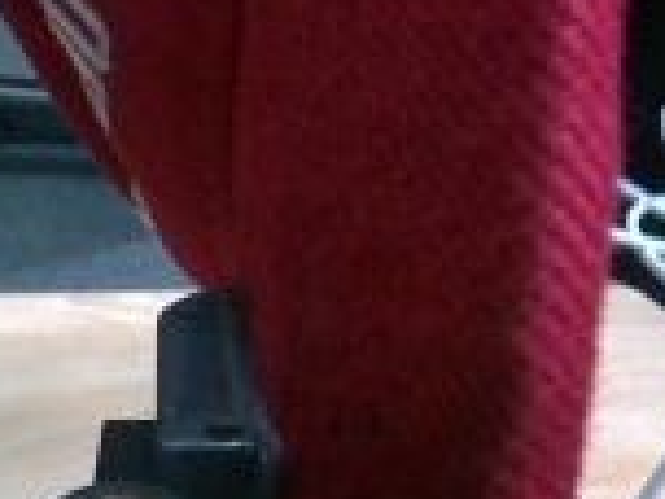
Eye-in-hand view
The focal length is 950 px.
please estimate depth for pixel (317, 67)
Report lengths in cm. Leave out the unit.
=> 7.1
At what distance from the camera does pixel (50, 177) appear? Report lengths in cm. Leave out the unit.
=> 190.0
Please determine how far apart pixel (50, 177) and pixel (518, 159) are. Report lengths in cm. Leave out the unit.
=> 193.8
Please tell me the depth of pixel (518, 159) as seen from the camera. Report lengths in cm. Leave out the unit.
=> 6.0
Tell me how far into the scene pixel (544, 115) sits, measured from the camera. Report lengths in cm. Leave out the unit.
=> 5.9
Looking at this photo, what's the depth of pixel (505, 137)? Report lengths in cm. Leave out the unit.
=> 6.0
